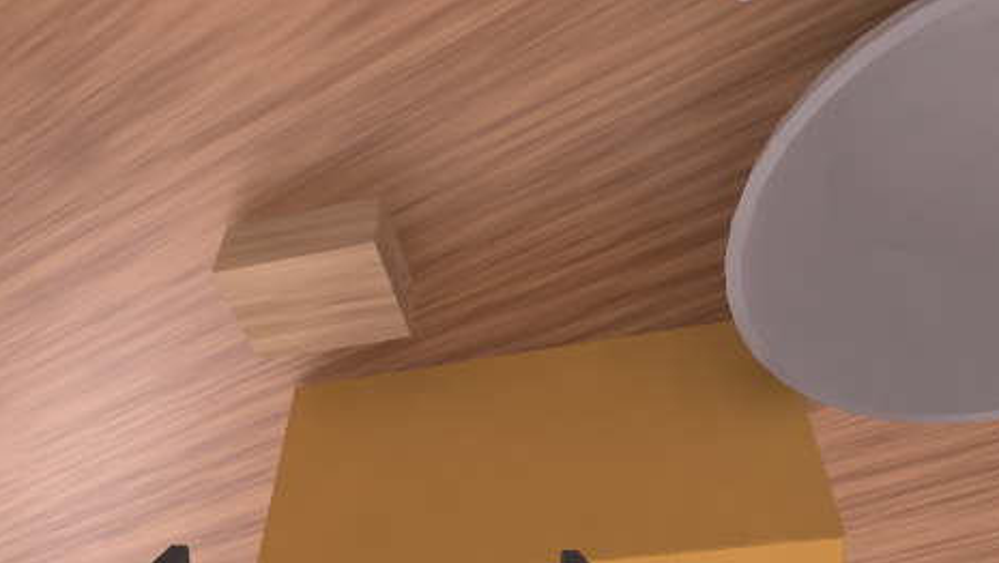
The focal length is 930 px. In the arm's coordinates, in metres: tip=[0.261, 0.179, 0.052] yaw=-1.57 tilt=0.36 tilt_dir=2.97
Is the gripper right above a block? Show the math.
Block: at (316, 280)
Where the gripper would land: (408, 265)
Error right in the image ≈ -0.020 m
Error up in the image ≈ 0.008 m
Image right, in the arm's axes = (cos(yaw), sin(yaw)) = (cos(-1.57), sin(-1.57)) = (0.001, -1.000)
Image up, in the arm's axes = (-sin(yaw), cos(yaw)) = (1.000, 0.001)
Move = error right * image right + error up * image up = -0.020 * (0.001, -1.000) + 0.008 * (1.000, 0.001) = (0.008, 0.020) m
Target = tip + move = (0.261, 0.179) + (0.008, 0.020) = (0.269, 0.199) m
Length of the move = sqrt(0.008^2 + 0.020^2) = 0.022 m
Lined up (within 0.02 m)? 0.022 >= 0.02, so no
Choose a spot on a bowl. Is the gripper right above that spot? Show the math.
Bowl: at (933, 213)
Where the gripper would land: (408, 265)
Error right in the image ≈ 0.118 m
Error up in the image ≈ 0.027 m
Image right, in the arm's axes = (cos(yaw), sin(yaw)) = (cos(-1.57), sin(-1.57)) = (0.001, -1.000)
Image up, in the arm's axes = (-sin(yaw), cos(yaw)) = (1.000, 0.001)
Move = error right * image right + error up * image up = 0.118 * (0.001, -1.000) + 0.027 * (1.000, 0.001) = (0.027, -0.118) m
Target = tip + move = (0.261, 0.179) + (0.027, -0.118) = (0.288, 0.061) m
Length of the move = sqrt(0.027^2 + (-0.118)^2) = 0.121 m
Lined up (within 0.02 m)? 0.121 >= 0.02, so no
